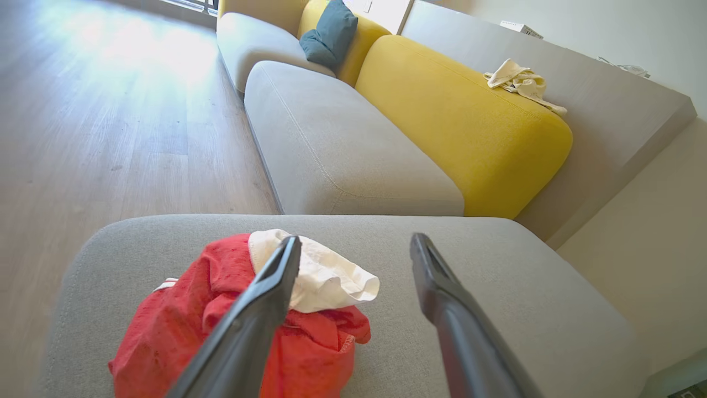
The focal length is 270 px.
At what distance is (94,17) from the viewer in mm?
1830

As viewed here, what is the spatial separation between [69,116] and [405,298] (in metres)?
1.378

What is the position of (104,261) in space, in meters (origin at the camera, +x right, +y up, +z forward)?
(-0.320, -0.082, 0.341)

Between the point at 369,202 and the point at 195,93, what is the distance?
52.99 inches

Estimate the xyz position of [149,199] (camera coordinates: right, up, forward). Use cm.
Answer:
(-63.9, -0.8, 84.7)

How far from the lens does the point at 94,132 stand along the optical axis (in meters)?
0.976

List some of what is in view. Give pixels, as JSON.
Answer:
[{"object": "clothing", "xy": [177, 328]}]

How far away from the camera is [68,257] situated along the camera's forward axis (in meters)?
0.624

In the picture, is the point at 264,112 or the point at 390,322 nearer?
the point at 390,322

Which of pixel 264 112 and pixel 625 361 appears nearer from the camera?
pixel 625 361

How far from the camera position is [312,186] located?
0.714 metres

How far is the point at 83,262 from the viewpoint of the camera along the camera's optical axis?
0.331 m

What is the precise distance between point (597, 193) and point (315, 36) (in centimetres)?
157.7

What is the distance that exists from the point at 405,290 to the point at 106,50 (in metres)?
2.105

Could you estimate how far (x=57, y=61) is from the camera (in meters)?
1.245

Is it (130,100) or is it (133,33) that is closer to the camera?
(130,100)

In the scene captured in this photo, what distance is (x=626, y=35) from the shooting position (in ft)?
3.170

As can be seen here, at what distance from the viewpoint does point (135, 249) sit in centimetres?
35.8
